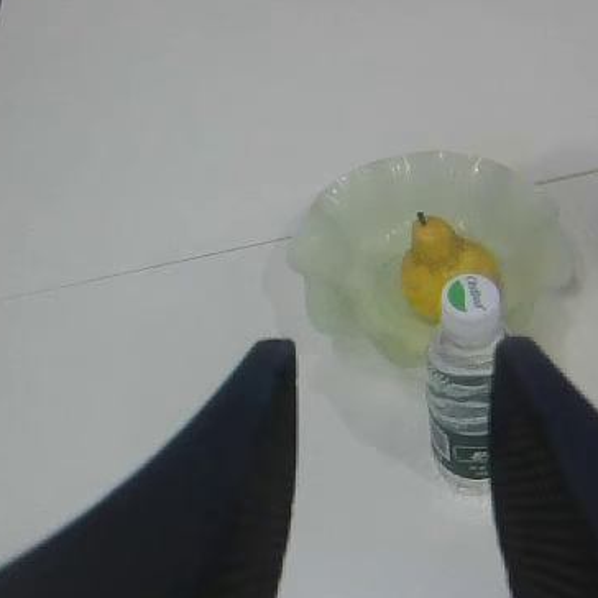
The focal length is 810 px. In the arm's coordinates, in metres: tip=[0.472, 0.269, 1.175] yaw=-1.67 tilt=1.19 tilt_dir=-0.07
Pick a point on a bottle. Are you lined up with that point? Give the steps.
Bottle: at (465, 340)
Where the gripper would land if lowered vertically: below the image
Offset right in the image: about 0.026 m
Offset up in the image: about 0.191 m
Image right, in the arm's axes = (cos(yaw), sin(yaw)) = (cos(-1.67), sin(-1.67)) = (-0.099, -0.995)
Image up, in the arm's axes = (-sin(yaw), cos(yaw)) = (0.995, -0.099)
Move = offset right * image right + offset up * image up = 0.026 * (-0.099, -0.995) + 0.191 * (0.995, -0.099) = (0.187, -0.045) m
New position = tip + move = (0.472, 0.269) + (0.187, -0.045) = (0.659, 0.224) m
Distance to move = sqrt(0.187^2 + (-0.045)^2) = 0.192 m
Lined up (within 0.02 m)? 0.192 >= 0.02, so no
